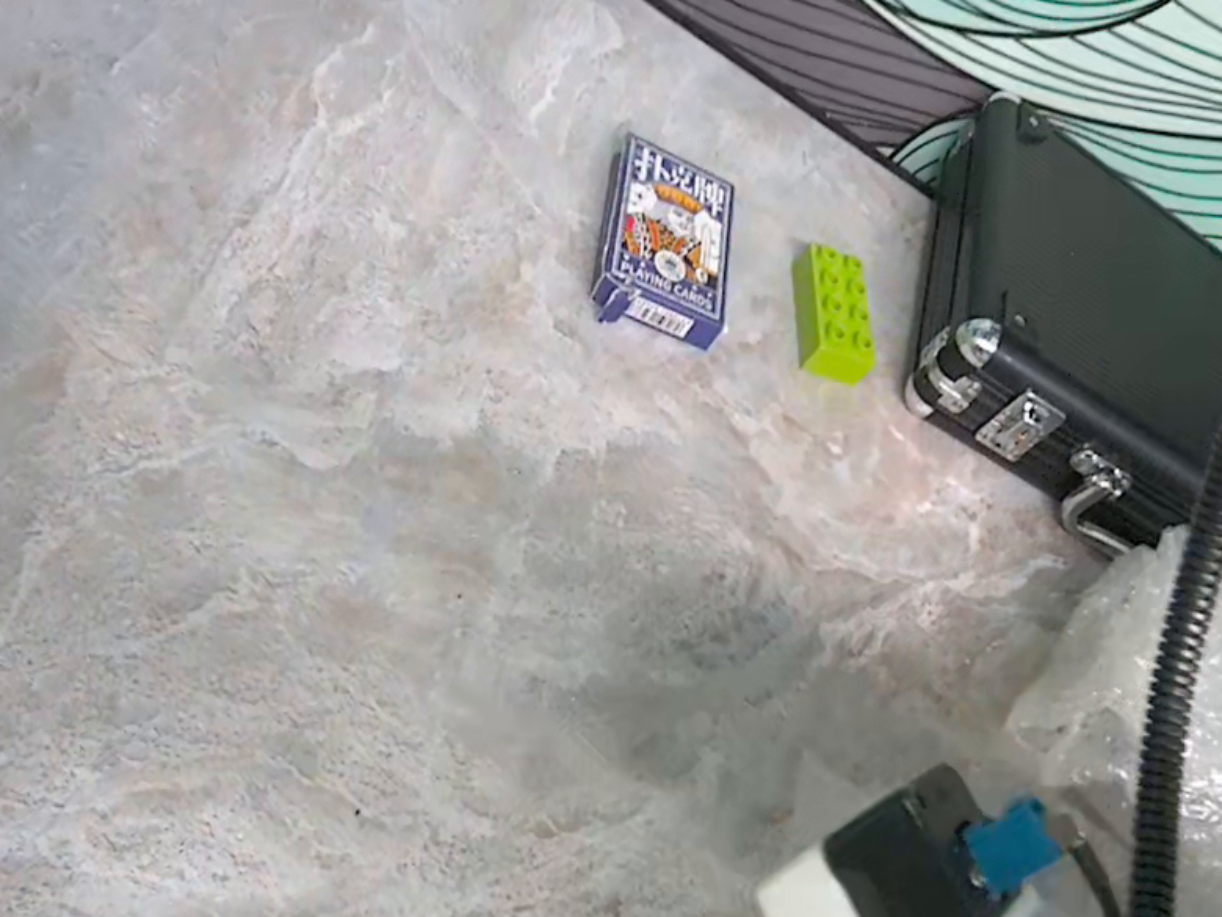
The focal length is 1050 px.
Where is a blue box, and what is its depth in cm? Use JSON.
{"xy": [669, 223], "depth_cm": 49.1}
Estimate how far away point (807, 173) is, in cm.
58.2
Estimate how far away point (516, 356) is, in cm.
43.6
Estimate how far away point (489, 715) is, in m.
0.367
